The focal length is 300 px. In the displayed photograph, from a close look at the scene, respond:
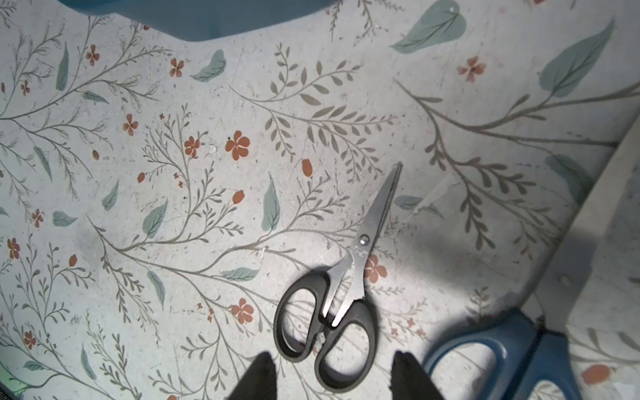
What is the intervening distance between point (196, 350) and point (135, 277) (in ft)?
0.224

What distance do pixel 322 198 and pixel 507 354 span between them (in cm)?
10.9

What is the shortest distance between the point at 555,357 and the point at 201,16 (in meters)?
0.209

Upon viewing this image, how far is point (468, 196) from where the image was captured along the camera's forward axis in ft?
0.442

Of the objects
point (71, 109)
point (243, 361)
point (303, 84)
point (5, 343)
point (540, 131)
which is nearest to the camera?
point (540, 131)

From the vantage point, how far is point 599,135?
11.5cm

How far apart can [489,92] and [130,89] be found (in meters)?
0.228

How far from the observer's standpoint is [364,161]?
0.153m

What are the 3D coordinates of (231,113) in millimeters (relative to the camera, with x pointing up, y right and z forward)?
(49, -53, 184)

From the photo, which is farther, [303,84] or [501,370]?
[303,84]

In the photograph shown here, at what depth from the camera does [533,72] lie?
0.122 m

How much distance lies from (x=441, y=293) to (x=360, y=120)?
3.56 inches

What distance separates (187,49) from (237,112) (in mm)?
54

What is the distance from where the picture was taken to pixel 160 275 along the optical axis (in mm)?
213

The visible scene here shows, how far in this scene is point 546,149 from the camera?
122 mm

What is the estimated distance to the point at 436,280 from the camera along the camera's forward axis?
0.142 m

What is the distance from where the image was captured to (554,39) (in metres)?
0.119

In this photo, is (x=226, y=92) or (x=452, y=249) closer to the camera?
(x=452, y=249)

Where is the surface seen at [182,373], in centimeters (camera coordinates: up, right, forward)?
(-11.1, -9.3, 20.9)

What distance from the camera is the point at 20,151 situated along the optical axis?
0.270 m

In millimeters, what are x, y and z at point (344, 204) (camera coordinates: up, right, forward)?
(-2, 13, 159)

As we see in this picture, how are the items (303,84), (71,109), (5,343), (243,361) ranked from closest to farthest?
(303,84)
(243,361)
(71,109)
(5,343)

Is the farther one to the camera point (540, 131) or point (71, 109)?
point (71, 109)
